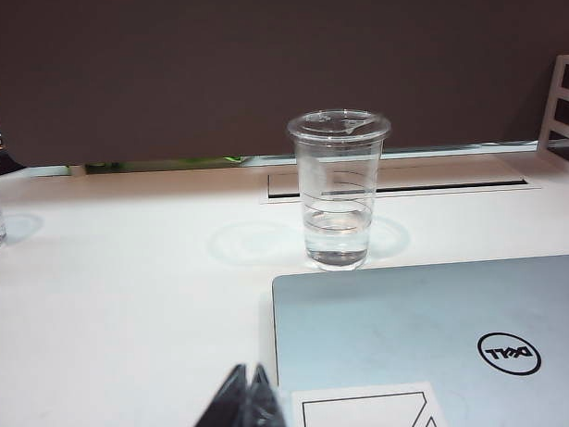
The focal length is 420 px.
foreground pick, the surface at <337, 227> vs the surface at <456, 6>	surface at <337, 227>
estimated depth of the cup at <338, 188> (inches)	14.8
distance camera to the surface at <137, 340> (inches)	13.7
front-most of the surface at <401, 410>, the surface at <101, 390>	surface at <401, 410>
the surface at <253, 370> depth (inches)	12.3
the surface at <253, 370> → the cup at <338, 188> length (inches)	6.6
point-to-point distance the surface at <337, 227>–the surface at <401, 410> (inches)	7.2
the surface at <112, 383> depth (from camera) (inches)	12.1
